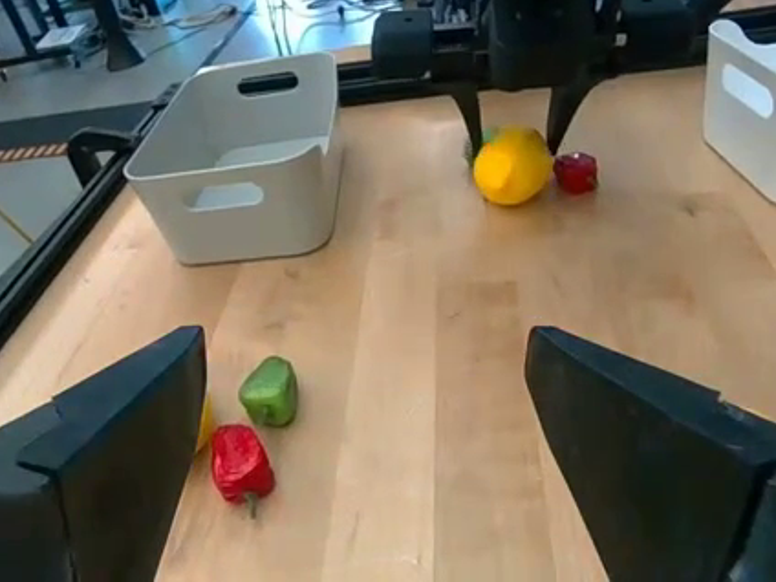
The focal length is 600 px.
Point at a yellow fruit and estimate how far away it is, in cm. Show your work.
Position in the image: (511, 167)
Edges: (474, 166), (551, 166)
Span in the image = 551 - 474 = 77 px
Physical span ≈ 5.2 cm
Depth = focal length · physical span / span in the image = 600 · 5.2 / 77 = 40.5 cm
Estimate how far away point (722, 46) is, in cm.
39.5
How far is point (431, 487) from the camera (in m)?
0.272
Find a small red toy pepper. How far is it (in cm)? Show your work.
Position in the image: (244, 474)
Edges: (242, 425), (242, 502)
Span in the image = 502 - 425 = 77 px
Physical span ≈ 3.5 cm
Depth = focal length · physical span / span in the image = 600 · 3.5 / 77 = 27.3 cm
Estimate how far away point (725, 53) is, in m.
0.391
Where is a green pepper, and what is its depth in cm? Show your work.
Position in the image: (268, 396)
Edges: (268, 357), (268, 425)
Span in the image = 425 - 357 = 68 px
Physical span ≈ 3.5 cm
Depth = focal length · physical span / span in the image = 600 · 3.5 / 68 = 30.9 cm
